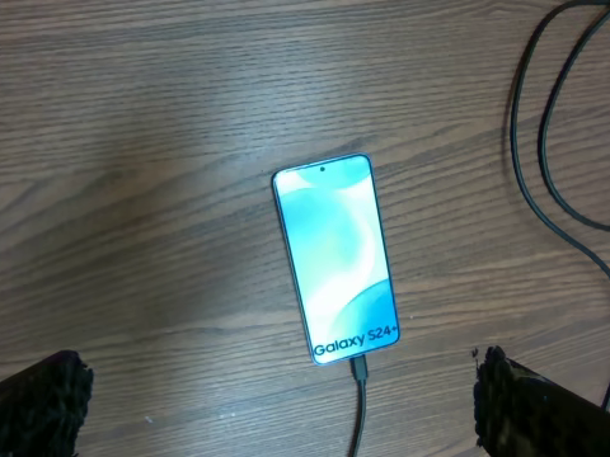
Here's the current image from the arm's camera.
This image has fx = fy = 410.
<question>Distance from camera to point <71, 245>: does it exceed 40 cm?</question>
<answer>no</answer>
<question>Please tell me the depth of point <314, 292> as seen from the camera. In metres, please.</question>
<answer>Roughly 0.319 m from the viewpoint.</answer>
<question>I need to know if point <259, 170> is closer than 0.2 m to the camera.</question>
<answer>no</answer>
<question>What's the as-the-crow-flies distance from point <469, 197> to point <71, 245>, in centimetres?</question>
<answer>Straight line: 30.7 cm.</answer>
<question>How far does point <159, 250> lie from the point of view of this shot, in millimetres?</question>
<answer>296 mm.</answer>
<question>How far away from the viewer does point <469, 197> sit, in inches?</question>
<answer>The camera is 13.6 in from point <469, 197>.</answer>
